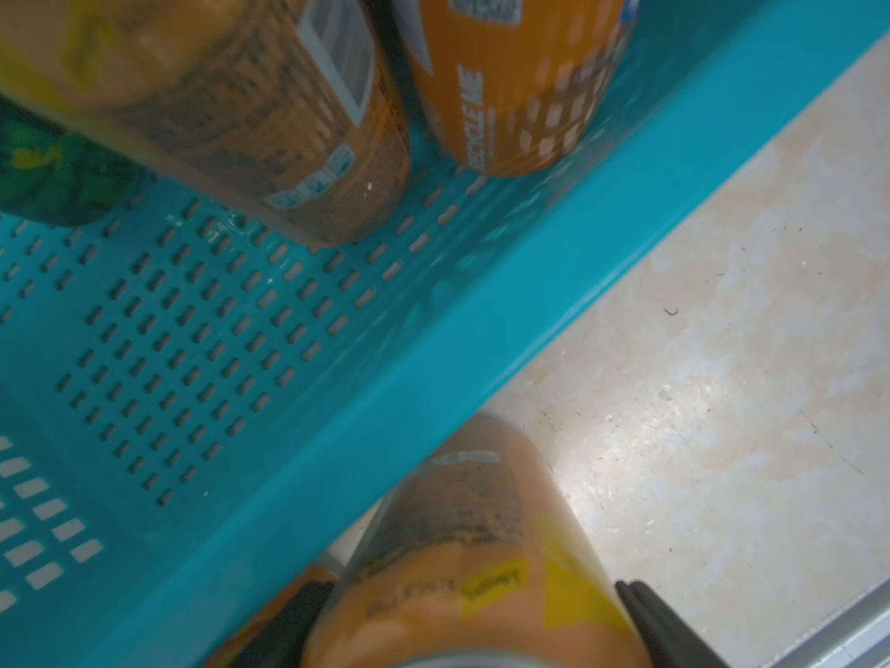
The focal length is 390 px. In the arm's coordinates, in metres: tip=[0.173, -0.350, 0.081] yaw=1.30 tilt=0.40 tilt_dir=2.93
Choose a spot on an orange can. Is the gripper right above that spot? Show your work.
Orange can: pixel (465, 502)
Where the gripper would land: (465, 485)
Offset right in the image ≈ 0.001 m
Offset up in the image ≈ 0.025 m (measured parallel to the ground, though from here the point appears below the landing spot)
Image right, in the arm's axes = (cos(yaw), sin(yaw)) = (cos(1.30), sin(1.30)) = (0.267, 0.964)
Image up, in the arm's axes = (-sin(yaw), cos(yaw)) = (-0.964, 0.267)
Move = offset right × image right + offset up × image up = 0.001 × (0.267, 0.964) + 0.025 × (-0.964, 0.267) = (-0.024, 0.008) m
Target = tip + move = (0.173, -0.350) + (-0.024, 0.008) = (0.149, -0.342) m
Length of the move = √((-0.024)² + 0.008²) = 0.025 m
Lined up (within 0.02 m)? 0.025 ≥ 0.02, so no
